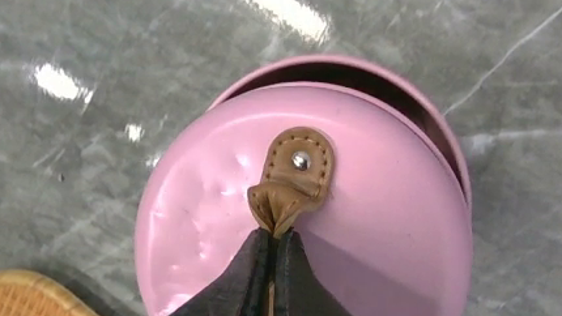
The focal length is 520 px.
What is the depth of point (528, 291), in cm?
32.4
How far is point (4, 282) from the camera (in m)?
0.357
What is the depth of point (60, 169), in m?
0.364
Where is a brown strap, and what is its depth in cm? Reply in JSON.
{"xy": [293, 184], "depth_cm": 14.7}
